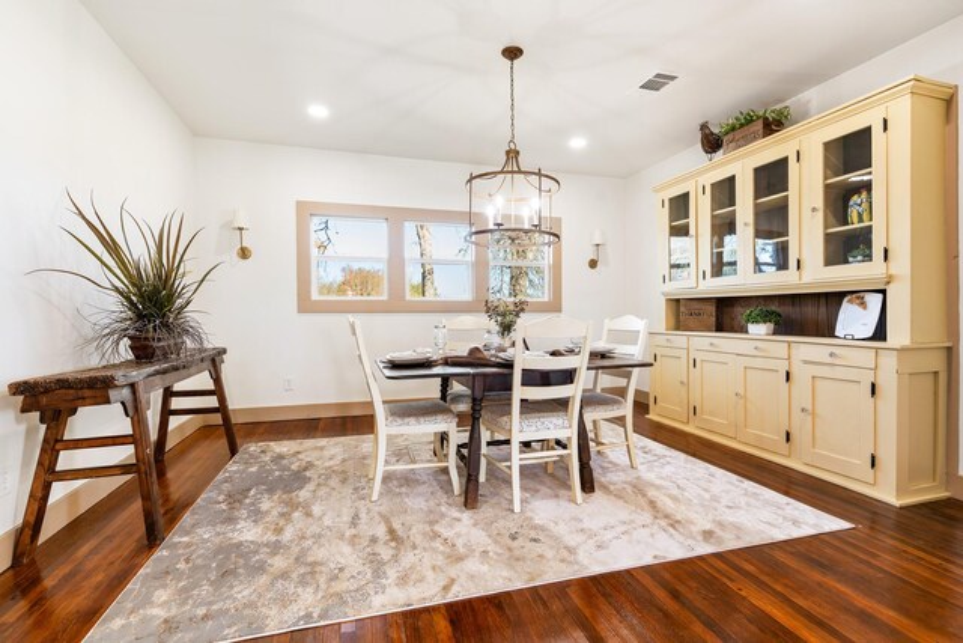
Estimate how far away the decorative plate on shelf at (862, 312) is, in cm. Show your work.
Edge pixels: (837, 315), (881, 315)
True span ≈ 28.3 cm
Span in pixels = 881 - 837 = 44 px
Focal length ≈ 450 px
Depth = focal length * true span / span in pixels = 450 * 28.3 / 44 = 289.4 cm
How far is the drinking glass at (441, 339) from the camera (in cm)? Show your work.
Edge pixels: (441, 322), (441, 356)
True span ≈ 23.5 cm
Span in pixels = 356 - 322 = 34 px
Depth = focal length * true span / span in pixels = 450 * 23.5 / 34 = 311.0 cm
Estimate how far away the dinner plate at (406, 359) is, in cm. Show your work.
Edge pixels: (384, 360), (433, 357)
True span ≈ 28.7 cm
Span in pixels = sqrt((433 - 384)^2 + (360 - 357)^2) = 49 px
Depth = focal length * true span / span in pixels = 450 * 28.7 / 49 = 263.6 cm
